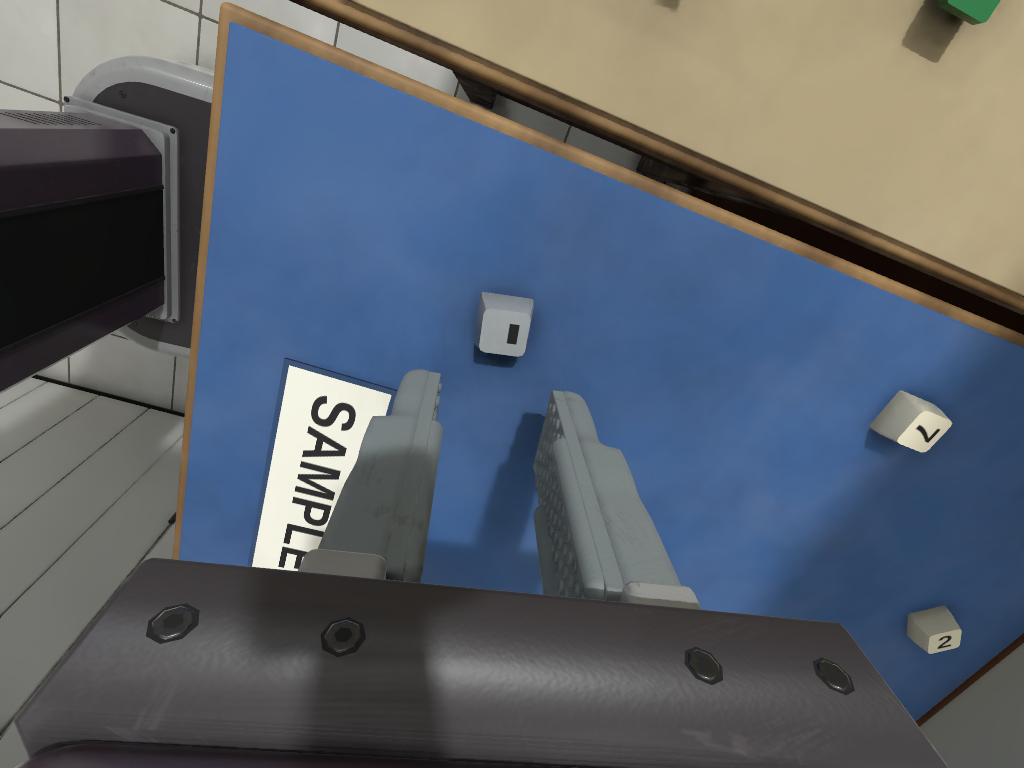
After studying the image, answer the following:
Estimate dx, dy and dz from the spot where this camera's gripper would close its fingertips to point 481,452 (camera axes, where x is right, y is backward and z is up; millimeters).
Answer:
(-5, -39, -15)

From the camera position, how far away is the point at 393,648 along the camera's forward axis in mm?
55

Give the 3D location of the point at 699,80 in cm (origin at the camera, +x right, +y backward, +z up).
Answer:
(5.2, -13.8, 8.5)

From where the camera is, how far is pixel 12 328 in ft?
1.51

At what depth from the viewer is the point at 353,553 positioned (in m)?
0.08

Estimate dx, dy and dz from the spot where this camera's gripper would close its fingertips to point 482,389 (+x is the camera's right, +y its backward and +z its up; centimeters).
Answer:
(-0.4, -2.7, 0.9)

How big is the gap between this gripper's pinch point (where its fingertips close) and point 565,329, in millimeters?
43

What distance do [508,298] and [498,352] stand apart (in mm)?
18

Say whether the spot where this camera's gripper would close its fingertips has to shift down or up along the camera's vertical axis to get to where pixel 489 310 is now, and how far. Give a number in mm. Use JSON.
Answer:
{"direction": "up", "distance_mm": 34}

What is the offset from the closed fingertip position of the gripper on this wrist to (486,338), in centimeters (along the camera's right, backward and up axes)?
(-0.1, -0.5, 2.6)

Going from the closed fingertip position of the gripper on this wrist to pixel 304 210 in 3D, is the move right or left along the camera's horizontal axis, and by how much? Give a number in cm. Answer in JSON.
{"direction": "left", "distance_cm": 5.6}

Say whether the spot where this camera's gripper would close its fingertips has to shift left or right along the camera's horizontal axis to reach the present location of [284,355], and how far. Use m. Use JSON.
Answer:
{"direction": "left", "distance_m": 0.072}

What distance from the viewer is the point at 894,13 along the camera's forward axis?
13.3 centimetres

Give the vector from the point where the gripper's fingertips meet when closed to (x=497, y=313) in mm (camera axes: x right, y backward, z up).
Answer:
(2, -2, 33)

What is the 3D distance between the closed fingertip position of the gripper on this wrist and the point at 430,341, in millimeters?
38

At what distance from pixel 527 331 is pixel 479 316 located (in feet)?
0.06

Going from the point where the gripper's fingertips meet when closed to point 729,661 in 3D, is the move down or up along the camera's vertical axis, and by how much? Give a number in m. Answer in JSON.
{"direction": "down", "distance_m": 0.023}

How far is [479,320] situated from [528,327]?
16mm

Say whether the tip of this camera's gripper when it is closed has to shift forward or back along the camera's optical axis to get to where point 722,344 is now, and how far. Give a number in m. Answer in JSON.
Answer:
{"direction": "forward", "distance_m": 0.022}

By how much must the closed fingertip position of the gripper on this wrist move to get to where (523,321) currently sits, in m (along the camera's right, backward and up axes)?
(0.011, -0.003, 0.031)
